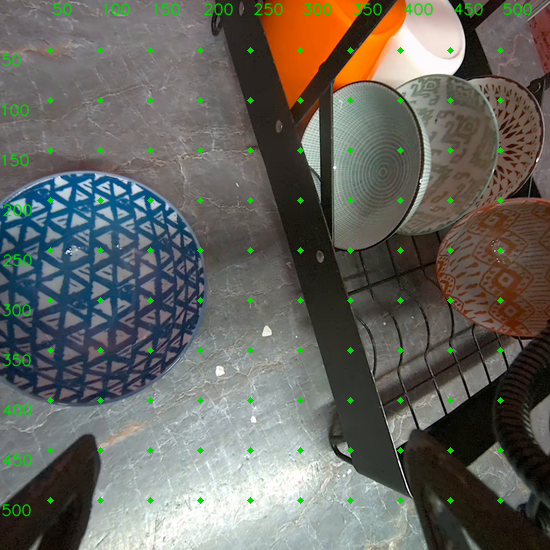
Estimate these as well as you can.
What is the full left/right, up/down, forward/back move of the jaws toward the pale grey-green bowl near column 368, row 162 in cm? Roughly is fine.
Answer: right by 9 cm / up by 5 cm / forward by 18 cm
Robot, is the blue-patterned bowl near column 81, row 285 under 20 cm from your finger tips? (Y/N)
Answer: Y
